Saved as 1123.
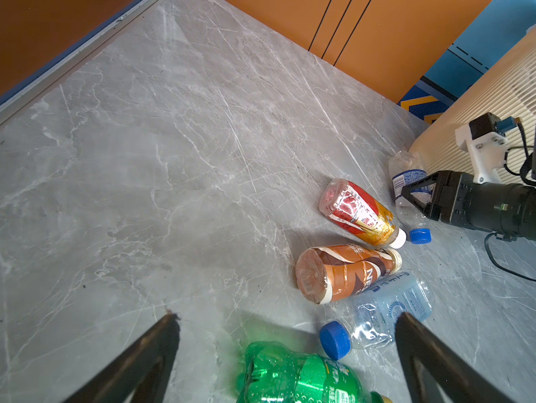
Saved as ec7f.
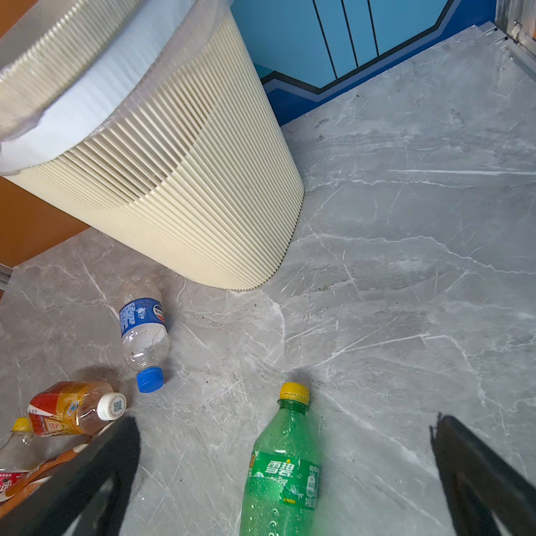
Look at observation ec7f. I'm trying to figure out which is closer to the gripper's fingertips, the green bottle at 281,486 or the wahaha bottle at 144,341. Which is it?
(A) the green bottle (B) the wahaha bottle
(A) the green bottle
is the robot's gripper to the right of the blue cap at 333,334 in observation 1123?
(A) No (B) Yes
(A) No
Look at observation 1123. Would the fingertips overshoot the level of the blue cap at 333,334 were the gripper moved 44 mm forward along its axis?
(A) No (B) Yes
(A) No
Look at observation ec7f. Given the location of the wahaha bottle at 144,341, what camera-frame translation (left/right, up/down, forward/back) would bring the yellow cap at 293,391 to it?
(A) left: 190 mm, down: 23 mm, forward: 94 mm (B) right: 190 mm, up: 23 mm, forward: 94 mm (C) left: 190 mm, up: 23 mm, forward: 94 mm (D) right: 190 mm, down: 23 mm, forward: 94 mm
(C) left: 190 mm, up: 23 mm, forward: 94 mm
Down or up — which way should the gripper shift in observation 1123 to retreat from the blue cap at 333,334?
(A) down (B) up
(B) up
